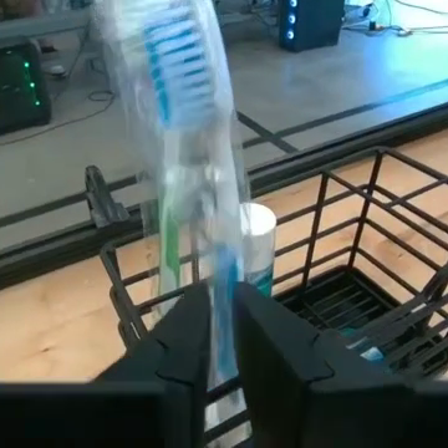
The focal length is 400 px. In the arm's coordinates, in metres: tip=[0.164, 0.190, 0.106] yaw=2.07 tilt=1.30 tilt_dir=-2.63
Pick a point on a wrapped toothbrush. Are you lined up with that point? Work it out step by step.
Wrapped toothbrush: pixel (182, 113)
Where the gripper would land if lowered vertically: (223, 297)
Error right in the image ≈ -0.010 m
Error up in the image ≈ 0.018 m
Image right, in the arm's axes = (cos(yaw), sin(yaw)) = (cos(2.07), sin(2.07)) = (-0.479, 0.878)
Image up, in the arm's axes = (-sin(yaw), cos(yaw)) = (-0.878, -0.479)
Move = error right × image right + error up × image up = -0.010 × (-0.479, 0.878) + 0.018 × (-0.878, -0.479) = (-0.011, -0.017) m
Target = tip + move = (0.164, 0.190) + (-0.011, -0.017) = (0.153, 0.173) m
Distance to move = √((-0.011)² + (-0.017)²) = 0.02025 m
Lined up (within 0.02 m)? 0.02025 ≥ 0.02, so no
